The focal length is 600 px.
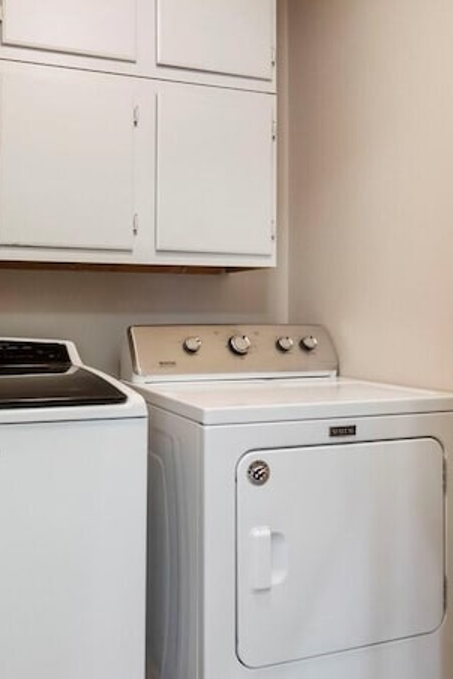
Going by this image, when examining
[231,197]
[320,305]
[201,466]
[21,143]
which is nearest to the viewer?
[201,466]

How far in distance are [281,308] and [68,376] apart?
52.4 inches

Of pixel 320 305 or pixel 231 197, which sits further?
pixel 320 305

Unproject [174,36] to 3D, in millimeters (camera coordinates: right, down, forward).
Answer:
(-172, -959, 1871)

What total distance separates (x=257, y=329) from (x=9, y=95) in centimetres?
111

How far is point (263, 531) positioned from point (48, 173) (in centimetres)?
116

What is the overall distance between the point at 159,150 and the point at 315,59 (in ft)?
2.84

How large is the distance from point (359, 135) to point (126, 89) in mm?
822

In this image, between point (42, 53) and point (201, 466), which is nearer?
point (201, 466)

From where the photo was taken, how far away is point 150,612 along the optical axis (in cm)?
170

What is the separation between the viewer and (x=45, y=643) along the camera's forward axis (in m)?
1.20

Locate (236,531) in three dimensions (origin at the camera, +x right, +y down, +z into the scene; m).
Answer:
(0.01, 0.44, 1.42)

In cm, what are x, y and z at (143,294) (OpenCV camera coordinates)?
(-33, -17, 228)

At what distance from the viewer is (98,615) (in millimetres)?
1252

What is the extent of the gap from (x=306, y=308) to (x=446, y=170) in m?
0.79

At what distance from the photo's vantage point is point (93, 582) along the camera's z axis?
1.25 metres

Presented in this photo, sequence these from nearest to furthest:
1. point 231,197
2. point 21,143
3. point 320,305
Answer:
point 21,143
point 231,197
point 320,305

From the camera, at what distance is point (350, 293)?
2.20m

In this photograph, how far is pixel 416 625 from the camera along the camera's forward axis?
1680mm

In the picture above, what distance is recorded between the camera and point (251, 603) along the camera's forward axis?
144cm

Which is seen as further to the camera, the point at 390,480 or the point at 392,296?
the point at 392,296

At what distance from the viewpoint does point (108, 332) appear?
7.26 ft

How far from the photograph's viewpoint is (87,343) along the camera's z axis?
2.17 m
